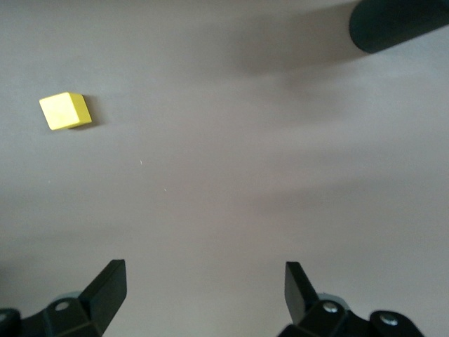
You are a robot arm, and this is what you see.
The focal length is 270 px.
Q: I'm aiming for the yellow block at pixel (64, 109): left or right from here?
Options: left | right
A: left
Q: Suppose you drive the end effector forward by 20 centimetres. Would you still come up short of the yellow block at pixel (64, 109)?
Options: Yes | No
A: Yes
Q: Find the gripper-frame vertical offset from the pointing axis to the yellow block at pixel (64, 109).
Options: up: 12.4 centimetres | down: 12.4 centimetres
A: up: 12.4 centimetres
